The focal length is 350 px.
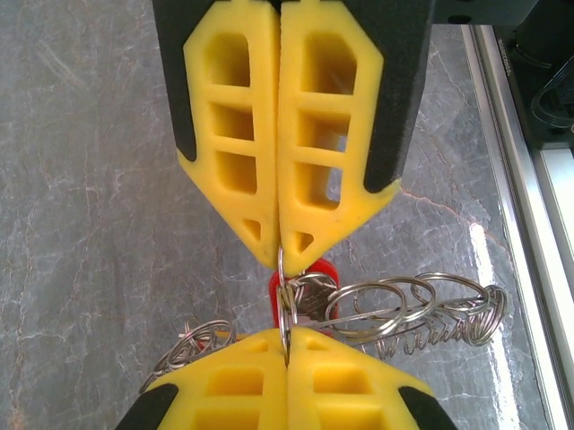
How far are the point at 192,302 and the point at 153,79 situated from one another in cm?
25.9

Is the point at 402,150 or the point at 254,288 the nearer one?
the point at 402,150

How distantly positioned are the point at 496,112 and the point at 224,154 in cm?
29.9

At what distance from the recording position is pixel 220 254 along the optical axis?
28.7 cm

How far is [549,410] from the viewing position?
209mm

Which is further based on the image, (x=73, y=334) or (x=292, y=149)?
(x=73, y=334)

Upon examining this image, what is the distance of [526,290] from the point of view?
0.238 meters

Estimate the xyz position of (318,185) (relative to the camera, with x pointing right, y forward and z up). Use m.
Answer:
(0.009, 0.088, 0.007)

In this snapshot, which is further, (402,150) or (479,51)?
(479,51)

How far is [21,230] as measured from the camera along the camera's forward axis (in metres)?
0.333

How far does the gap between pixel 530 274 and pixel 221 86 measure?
26.0 cm

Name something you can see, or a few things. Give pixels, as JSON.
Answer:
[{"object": "red-headed key", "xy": [316, 285]}, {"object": "small wire split ring", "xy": [284, 300]}]

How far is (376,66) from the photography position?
0.063 meters

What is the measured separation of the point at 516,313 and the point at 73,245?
0.356 m

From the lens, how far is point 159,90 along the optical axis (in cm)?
38.1

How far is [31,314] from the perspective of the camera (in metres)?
0.294

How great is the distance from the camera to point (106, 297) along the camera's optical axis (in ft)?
0.948

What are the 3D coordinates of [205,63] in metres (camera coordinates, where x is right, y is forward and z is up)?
(-0.017, 0.075, 0.033)
